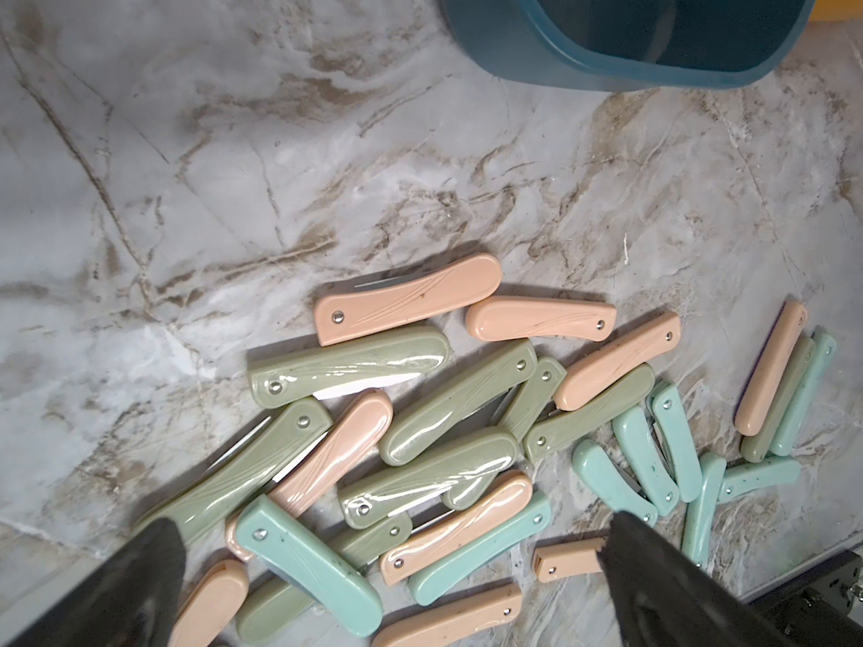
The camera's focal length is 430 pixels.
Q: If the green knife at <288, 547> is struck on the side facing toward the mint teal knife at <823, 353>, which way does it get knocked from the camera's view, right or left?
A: Left.
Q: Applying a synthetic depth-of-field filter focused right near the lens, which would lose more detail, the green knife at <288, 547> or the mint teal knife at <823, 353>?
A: The mint teal knife.
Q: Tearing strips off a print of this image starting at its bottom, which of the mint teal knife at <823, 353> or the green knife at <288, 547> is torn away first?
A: The green knife.
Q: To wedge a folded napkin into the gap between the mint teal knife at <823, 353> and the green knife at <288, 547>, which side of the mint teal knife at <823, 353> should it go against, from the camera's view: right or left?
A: Left.
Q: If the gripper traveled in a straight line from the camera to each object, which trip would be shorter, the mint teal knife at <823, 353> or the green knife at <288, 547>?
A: The green knife.
